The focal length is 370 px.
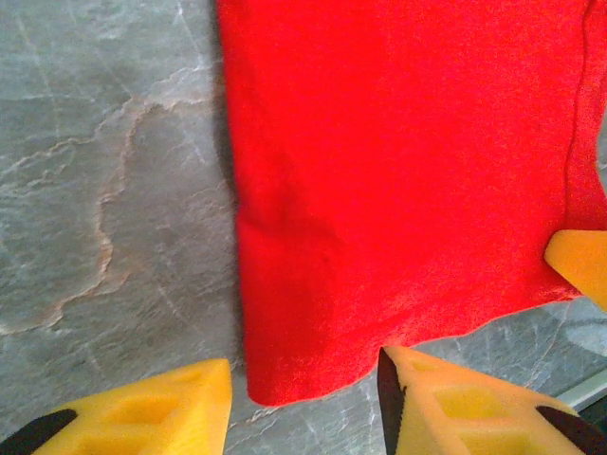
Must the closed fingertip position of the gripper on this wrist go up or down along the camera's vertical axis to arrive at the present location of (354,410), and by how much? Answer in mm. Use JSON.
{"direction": "down", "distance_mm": 39}

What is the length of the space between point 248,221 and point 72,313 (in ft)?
0.163

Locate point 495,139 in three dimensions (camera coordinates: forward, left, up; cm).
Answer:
(14.2, -7.5, 3.4)

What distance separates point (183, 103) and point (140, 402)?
0.067 meters

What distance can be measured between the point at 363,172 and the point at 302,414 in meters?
0.090

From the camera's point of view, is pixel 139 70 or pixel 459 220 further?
pixel 459 220

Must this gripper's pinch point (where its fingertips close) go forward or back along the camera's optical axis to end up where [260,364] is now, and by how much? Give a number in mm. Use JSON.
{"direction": "forward", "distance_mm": 20}

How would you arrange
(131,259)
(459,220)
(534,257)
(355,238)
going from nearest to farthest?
(131,259) → (355,238) → (459,220) → (534,257)

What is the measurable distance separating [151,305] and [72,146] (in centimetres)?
4.4

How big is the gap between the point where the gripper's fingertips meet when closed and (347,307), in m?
0.030

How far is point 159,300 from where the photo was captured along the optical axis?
0.101 m

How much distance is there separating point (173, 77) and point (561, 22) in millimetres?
151

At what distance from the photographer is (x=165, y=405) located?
0.233ft

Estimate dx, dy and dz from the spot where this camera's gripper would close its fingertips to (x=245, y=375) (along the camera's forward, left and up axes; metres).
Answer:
(0.027, 0.019, -0.013)

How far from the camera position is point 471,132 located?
13.5 centimetres

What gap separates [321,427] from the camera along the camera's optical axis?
0.143m

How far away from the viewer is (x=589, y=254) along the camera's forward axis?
0.148m

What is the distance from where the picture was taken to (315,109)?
0.338 feet

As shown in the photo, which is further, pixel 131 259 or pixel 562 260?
pixel 562 260

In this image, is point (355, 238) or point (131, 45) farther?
point (355, 238)

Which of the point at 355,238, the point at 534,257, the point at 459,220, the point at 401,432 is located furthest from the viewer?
the point at 534,257

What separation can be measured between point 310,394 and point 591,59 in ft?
0.587

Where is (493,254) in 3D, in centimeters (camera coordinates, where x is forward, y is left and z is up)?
(15.1, -7.9, -1.1)

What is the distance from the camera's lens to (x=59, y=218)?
85mm

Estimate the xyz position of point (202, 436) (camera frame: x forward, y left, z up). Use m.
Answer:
(0.070, 0.018, -0.039)

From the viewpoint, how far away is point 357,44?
104 mm

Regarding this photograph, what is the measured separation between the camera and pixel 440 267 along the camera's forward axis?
13.8 centimetres
